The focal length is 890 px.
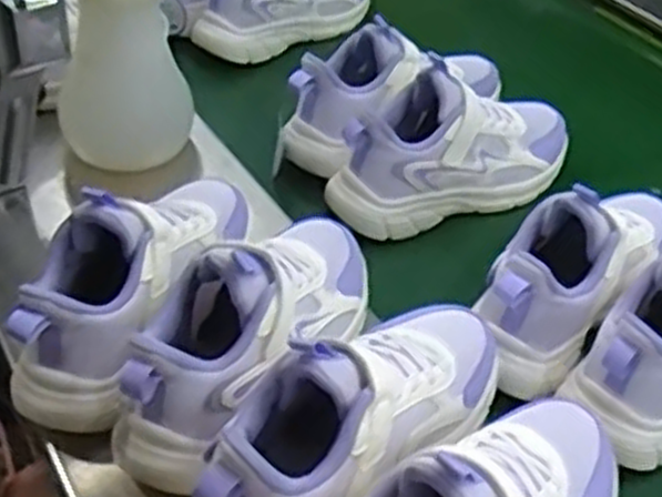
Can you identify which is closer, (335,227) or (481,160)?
(335,227)

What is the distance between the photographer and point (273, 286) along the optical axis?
514mm

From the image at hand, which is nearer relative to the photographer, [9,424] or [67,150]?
[67,150]

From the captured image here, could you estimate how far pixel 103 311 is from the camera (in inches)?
20.32

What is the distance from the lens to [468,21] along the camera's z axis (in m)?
1.337

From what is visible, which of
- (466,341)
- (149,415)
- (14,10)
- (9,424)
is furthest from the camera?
(9,424)

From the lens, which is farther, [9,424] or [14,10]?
[9,424]

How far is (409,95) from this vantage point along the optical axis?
0.734 meters

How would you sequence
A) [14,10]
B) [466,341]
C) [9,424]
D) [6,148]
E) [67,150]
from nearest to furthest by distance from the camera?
[466,341]
[14,10]
[6,148]
[67,150]
[9,424]

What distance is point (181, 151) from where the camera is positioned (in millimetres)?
777

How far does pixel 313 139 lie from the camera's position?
0.775m

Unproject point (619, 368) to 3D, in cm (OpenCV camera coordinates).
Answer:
(17.3, 7.2, 53.3)

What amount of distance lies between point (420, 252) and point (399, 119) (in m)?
0.115

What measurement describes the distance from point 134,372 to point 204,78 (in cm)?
57.1

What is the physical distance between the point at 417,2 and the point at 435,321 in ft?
2.977

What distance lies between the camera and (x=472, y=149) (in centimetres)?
73.2

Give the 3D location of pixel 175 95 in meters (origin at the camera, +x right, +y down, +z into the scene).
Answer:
(-0.130, -0.128, 0.745)

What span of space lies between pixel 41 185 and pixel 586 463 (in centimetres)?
56.2

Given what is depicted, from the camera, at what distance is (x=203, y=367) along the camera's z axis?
48.2 cm

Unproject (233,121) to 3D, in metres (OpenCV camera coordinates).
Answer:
(-0.106, -0.138, 0.965)

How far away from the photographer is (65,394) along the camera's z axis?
51.7cm

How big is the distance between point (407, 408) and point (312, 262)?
138mm

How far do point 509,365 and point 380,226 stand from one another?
0.593 ft
